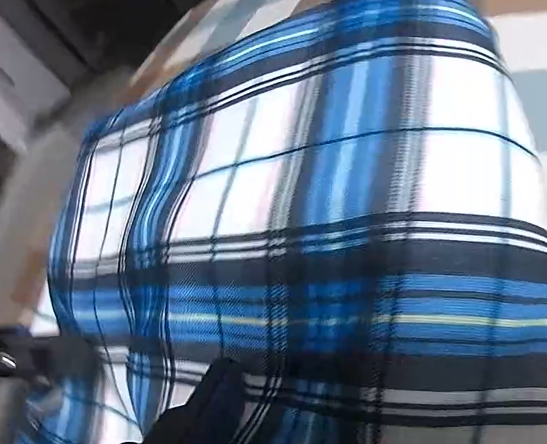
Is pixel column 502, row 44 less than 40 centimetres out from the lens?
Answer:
yes
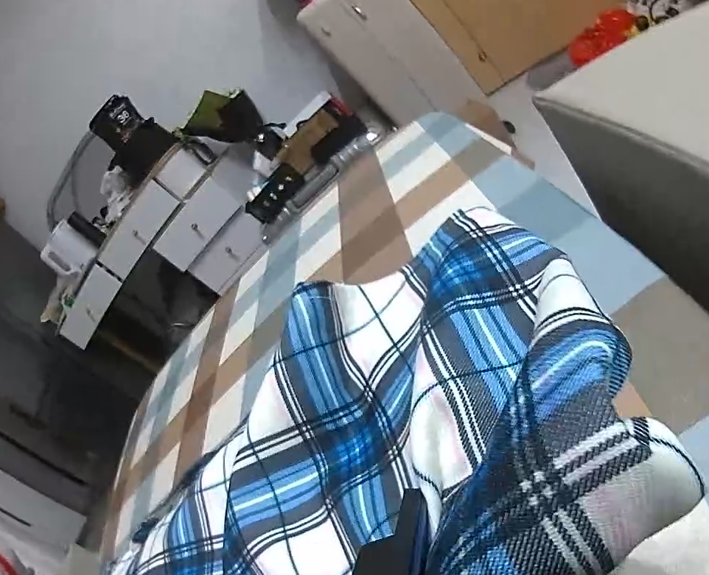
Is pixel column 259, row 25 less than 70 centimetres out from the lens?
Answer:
no
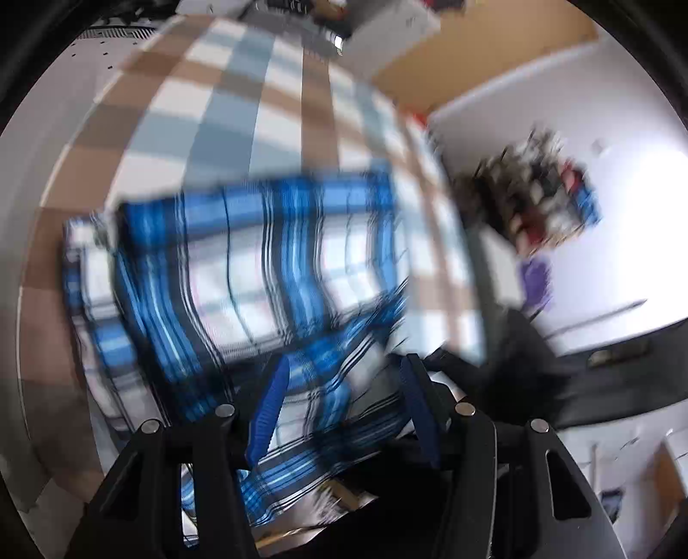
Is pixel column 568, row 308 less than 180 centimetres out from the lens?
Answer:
yes
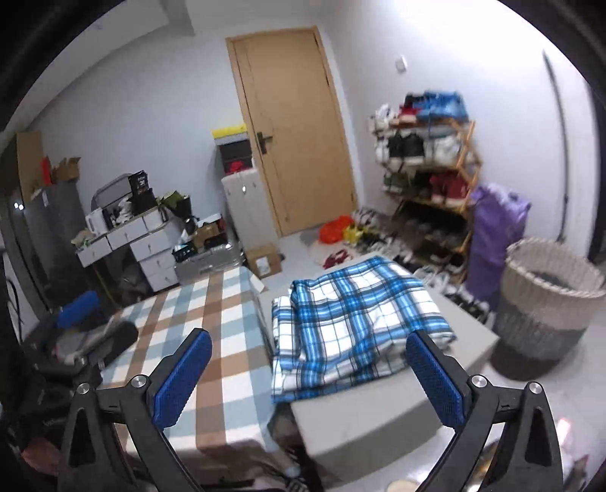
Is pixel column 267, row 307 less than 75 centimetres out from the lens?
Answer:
yes
